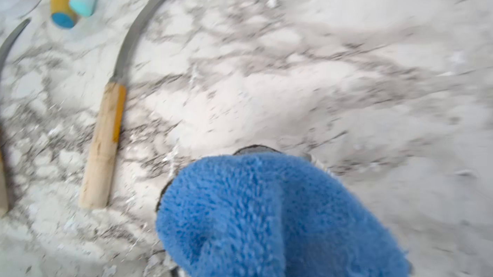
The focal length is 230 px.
Tip to tip, the wooden handle at (93, 197) measures about 0.126 m.
